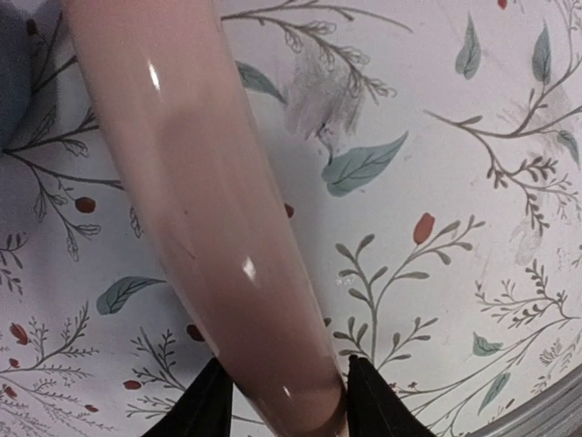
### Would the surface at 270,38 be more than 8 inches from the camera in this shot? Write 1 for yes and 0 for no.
0

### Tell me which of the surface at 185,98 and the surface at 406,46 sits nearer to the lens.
The surface at 185,98.

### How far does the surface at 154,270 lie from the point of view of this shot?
3.8 inches.

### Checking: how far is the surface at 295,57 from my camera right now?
3.3 inches.

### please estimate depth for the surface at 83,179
3.4 inches.

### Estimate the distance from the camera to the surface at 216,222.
2.7 inches.

